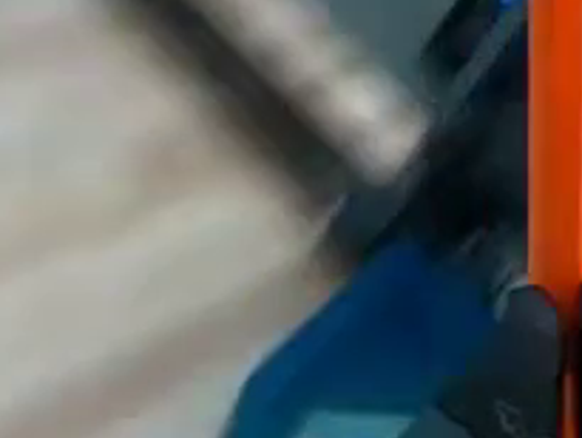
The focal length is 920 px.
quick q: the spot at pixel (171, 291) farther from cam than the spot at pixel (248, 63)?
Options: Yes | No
No
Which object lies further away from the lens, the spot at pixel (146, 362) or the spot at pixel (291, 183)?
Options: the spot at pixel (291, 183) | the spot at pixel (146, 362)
the spot at pixel (291, 183)
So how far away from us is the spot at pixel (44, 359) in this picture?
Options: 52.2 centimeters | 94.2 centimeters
52.2 centimeters
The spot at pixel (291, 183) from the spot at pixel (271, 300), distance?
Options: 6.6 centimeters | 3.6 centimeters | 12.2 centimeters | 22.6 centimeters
12.2 centimeters
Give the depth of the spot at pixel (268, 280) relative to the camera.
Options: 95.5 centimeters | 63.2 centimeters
63.2 centimeters
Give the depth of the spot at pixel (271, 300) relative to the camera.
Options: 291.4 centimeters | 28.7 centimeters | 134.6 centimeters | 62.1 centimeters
62.1 centimeters
